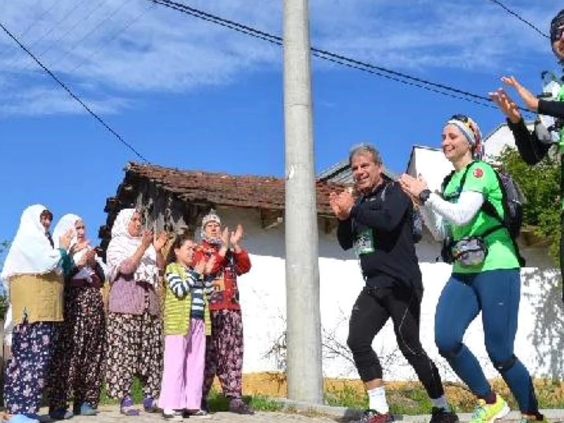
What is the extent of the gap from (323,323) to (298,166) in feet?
25.6

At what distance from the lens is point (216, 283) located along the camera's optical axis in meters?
7.94

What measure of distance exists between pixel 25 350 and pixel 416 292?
10.1 feet

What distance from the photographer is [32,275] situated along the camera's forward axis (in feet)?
22.7

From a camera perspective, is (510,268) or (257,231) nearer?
(510,268)

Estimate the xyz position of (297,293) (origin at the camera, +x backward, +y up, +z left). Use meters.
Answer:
(-8.32, -0.77, -0.15)

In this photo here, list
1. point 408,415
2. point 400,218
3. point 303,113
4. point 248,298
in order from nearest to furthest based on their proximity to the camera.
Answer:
point 400,218 < point 408,415 < point 303,113 < point 248,298

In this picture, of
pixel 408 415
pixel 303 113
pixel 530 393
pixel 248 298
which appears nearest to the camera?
pixel 530 393

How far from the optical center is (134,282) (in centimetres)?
796

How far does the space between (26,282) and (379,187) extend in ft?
9.38

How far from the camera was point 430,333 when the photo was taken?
54.1 ft

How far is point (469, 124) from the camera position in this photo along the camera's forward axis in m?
5.52

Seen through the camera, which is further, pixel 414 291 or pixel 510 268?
pixel 414 291

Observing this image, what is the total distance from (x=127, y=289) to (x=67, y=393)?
1.04 metres

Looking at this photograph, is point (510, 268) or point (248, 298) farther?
point (248, 298)

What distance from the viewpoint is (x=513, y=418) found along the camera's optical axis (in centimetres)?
725

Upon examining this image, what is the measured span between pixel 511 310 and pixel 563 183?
849 millimetres

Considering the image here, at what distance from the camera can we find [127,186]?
61.5ft

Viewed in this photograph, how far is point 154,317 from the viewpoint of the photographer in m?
8.11

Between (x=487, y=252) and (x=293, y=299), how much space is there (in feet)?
11.4

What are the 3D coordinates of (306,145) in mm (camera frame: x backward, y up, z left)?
(-8613, 646, -238)

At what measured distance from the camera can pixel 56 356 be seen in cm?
755

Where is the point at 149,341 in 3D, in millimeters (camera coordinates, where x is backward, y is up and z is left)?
(-8041, -1181, 1200)
